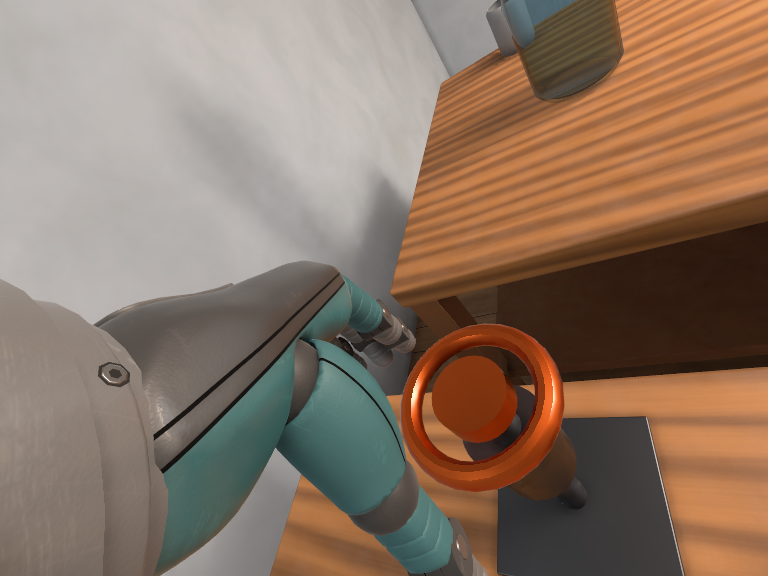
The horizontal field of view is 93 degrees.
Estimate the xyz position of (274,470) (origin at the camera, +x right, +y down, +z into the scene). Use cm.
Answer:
(-29.1, 48.5, 96.6)

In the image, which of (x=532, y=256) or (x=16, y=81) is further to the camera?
(x=16, y=81)

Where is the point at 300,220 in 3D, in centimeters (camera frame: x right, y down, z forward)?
(-29.0, -23.4, 126.1)

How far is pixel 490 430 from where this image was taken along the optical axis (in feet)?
0.714

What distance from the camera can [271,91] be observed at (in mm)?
1292

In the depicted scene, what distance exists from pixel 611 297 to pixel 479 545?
2.638 feet

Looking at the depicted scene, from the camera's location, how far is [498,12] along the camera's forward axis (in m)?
1.078

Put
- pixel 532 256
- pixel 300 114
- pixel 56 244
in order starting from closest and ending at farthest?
pixel 532 256
pixel 56 244
pixel 300 114

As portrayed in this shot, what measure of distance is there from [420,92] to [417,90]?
44 mm

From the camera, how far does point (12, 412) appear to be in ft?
0.116

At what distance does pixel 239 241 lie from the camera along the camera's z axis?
1042mm

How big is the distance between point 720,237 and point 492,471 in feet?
3.519

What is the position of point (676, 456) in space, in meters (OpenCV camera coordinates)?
(0.283, 0.163, 0.351)

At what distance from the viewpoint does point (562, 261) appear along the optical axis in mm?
609

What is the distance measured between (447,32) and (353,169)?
205.9cm

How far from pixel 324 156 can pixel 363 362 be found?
1.376 metres

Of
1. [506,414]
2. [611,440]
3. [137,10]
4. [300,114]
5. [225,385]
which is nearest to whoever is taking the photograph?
[225,385]

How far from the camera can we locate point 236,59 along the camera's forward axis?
1.194 meters

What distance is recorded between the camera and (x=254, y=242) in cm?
108.4

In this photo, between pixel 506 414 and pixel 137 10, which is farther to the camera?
pixel 137 10

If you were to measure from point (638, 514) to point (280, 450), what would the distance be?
399 mm

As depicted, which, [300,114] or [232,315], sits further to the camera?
[300,114]

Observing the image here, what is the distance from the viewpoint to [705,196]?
0.494m
